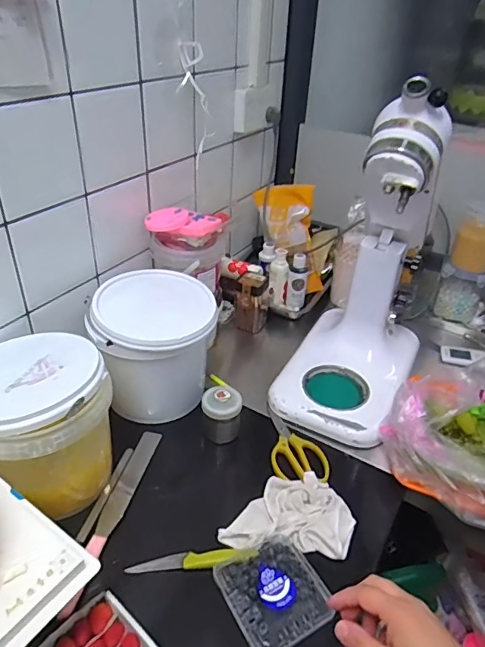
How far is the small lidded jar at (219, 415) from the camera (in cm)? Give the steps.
Edge pixels: (221, 385), (221, 445)
Real size parallel to the image plane ≈ 10.2 cm
Size in pixels = 445 - 385 = 60 px
Focal length ≈ 480 px
Distance from the camera = focal length × real size / size in pixels = 480 × 10.2 / 60 = 81.6 cm
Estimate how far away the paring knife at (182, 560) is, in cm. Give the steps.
Edge pixels: (125, 569), (257, 554)
Real size parallel to the image plane ≈ 18.0 cm
Size in pixels = √((257 - 125)² + (569 - 554)²) = 133 px
Distance from the camera = focal length × real size / size in pixels = 480 × 18.0 / 133 = 65.0 cm
